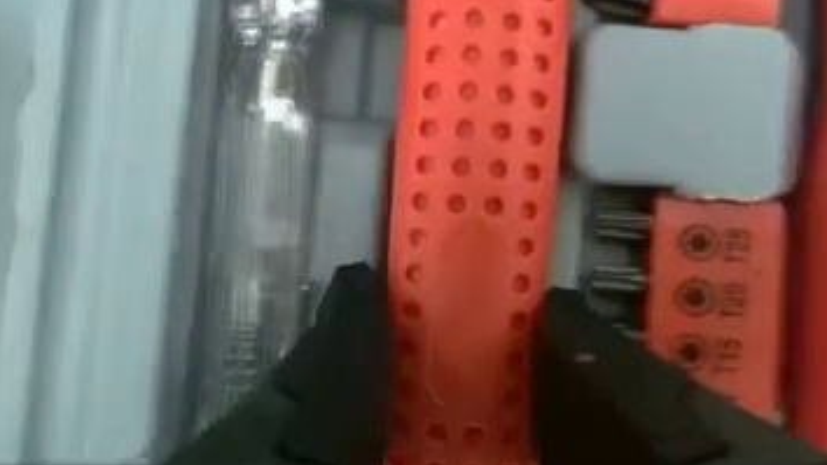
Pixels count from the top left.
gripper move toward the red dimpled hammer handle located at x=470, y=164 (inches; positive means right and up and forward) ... (0.0, 0.9, 0.1)
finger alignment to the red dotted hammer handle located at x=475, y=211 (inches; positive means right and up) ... (0.0, 0.7)
